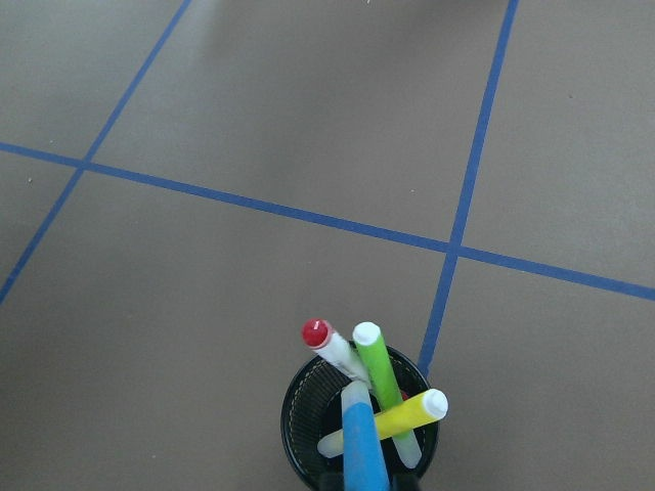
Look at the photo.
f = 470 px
**Which of the spot at (505, 129) and the spot at (108, 151) is the camera farther from?**
The spot at (108, 151).

**Which of the spot at (96, 114) and the spot at (42, 250) is the camera farther from?**
The spot at (96, 114).

**The spot at (328, 216) — depth (mm)?**
440 millimetres.

**Is it more than 200 millimetres from the camera to the spot at (314, 280)? (Y/N)**
Y.

**The spot at (82, 401) is how far from the camera (mm)?**
399 millimetres.

**what is distance between the spot at (505, 129) and the spot at (328, 216)
Measure in mm.**
189 millimetres.

